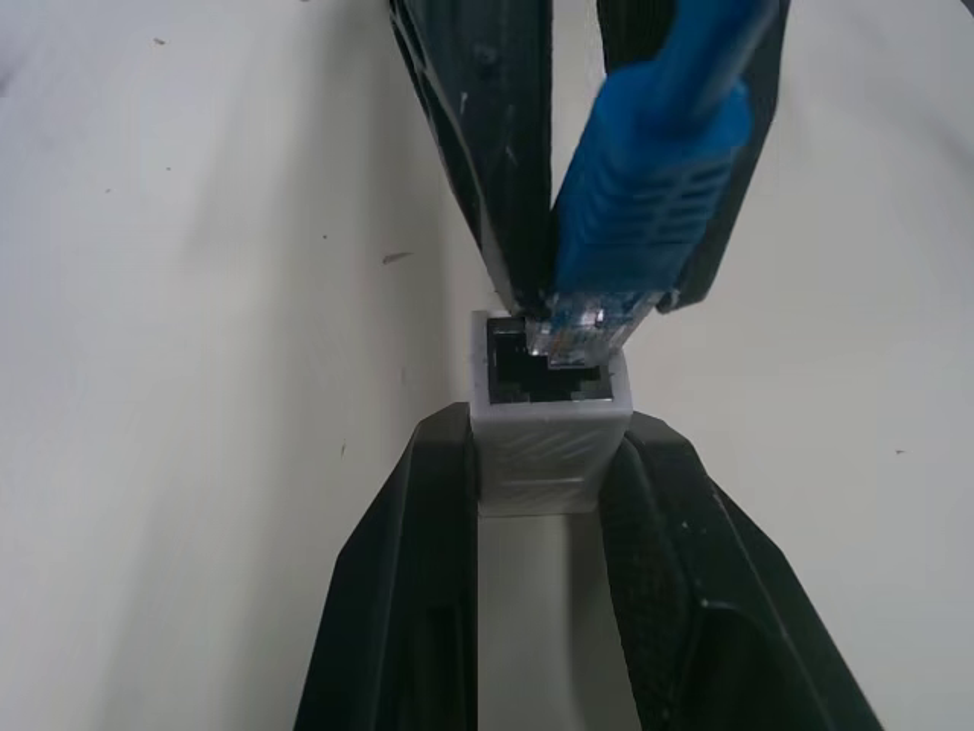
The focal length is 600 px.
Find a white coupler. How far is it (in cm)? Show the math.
Position in the image: (548, 410)
Edge pixels: (471, 414), (630, 414)
Span in pixels = 630 - 471 = 159 px
Physical span ≈ 2.0 cm
Distance = focal length * physical span / span in pixels = 600 * 2.0 / 159 = 7.5 cm
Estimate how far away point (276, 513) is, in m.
0.102
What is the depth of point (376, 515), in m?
0.069
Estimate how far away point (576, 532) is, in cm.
9.6
